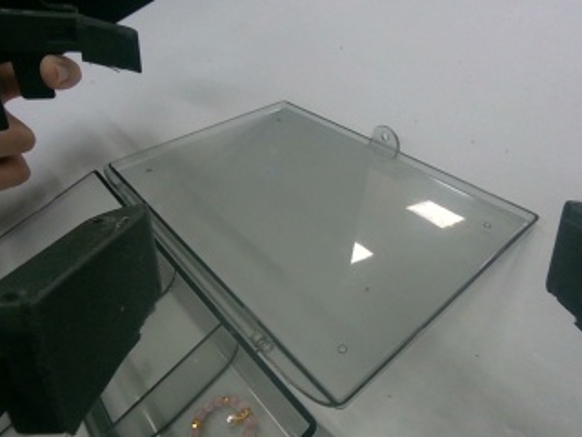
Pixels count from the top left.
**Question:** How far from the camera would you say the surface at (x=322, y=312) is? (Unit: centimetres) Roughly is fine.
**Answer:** 17

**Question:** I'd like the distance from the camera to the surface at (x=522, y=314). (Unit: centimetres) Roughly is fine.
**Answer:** 15

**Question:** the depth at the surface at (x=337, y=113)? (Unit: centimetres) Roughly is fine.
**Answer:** 26

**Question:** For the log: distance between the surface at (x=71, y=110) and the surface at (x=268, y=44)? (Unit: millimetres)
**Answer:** 190

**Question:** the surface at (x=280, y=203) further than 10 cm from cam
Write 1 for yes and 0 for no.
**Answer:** 1

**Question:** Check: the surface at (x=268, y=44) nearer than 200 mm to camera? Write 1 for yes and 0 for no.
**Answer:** 0

